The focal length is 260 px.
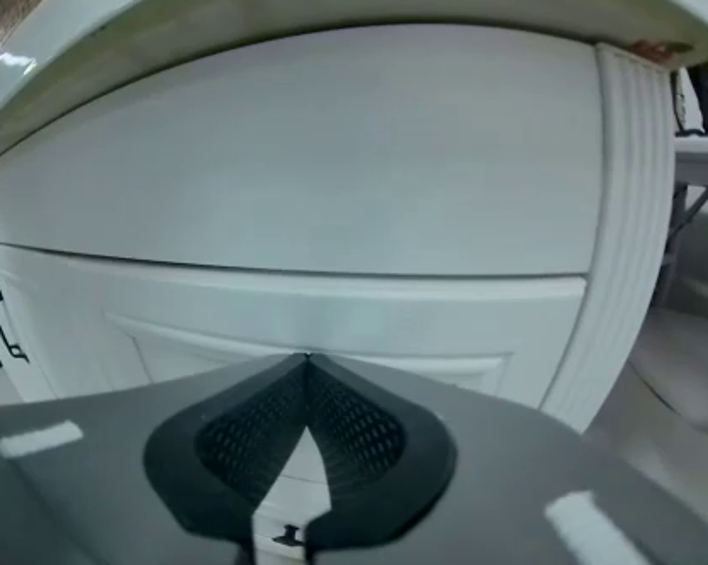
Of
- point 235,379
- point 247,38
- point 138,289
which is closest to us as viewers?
point 247,38

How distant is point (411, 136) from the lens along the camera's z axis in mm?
70

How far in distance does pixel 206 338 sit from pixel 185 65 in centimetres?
12.8

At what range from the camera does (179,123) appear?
0.234ft

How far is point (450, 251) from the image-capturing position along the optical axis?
8.7 cm

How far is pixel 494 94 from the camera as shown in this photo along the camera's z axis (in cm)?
6.2

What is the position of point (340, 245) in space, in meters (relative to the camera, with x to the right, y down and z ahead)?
(-0.005, -0.013, 0.088)

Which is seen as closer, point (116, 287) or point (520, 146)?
point (520, 146)

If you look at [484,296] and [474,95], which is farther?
[484,296]

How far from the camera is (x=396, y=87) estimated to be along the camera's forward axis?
63mm

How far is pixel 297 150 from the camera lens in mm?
74

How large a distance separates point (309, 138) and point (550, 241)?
10.8cm

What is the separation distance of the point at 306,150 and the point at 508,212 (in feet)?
0.230

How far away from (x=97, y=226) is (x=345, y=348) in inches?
5.76

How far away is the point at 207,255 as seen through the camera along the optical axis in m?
0.107

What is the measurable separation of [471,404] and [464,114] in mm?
90

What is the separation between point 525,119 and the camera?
2.55 inches

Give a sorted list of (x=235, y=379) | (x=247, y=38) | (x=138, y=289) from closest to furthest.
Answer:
(x=247, y=38)
(x=235, y=379)
(x=138, y=289)

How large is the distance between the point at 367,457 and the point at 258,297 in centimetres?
7.6

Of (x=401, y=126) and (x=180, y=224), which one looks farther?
(x=180, y=224)

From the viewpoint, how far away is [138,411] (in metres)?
0.056

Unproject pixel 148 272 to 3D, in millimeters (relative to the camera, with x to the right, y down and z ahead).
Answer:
(-109, -1, 112)

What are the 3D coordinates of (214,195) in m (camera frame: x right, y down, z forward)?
(-0.052, -0.032, 0.084)
